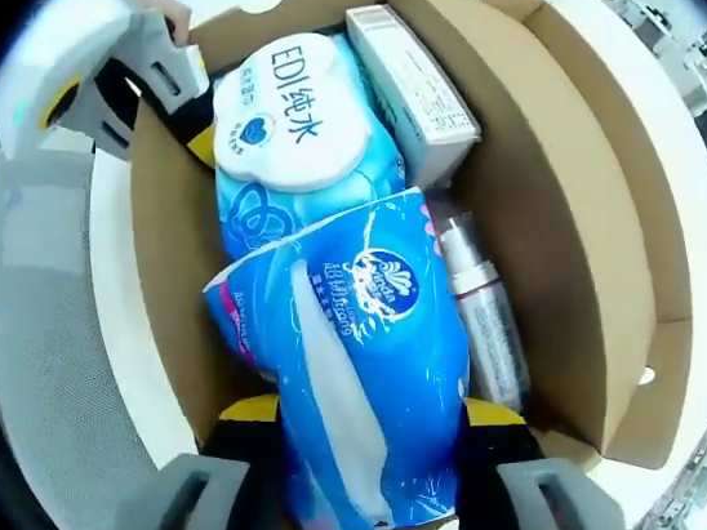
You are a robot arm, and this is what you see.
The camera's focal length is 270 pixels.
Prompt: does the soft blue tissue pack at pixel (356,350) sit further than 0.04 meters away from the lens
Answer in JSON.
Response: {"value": true}

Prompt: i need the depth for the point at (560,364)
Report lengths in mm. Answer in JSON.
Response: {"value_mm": 90}

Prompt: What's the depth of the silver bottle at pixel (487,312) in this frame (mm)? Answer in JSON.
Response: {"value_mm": 124}

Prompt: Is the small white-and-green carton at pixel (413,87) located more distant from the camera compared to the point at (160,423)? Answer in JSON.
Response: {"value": false}

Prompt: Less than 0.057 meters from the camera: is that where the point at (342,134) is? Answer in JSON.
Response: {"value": false}

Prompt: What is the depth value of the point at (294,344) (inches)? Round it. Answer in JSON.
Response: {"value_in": 3}

